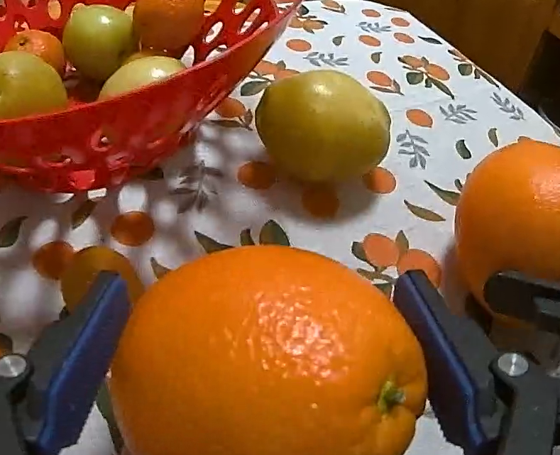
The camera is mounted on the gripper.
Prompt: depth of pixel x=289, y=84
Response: 200 millimeters.

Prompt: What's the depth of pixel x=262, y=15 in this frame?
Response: 217 millimeters.

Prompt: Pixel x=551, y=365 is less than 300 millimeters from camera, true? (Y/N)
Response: Y.

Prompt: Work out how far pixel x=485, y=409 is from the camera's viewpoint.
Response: 71 millimeters.

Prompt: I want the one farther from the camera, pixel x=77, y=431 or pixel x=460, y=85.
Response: Pixel x=460, y=85.

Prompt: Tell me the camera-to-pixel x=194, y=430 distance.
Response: 80 millimeters.

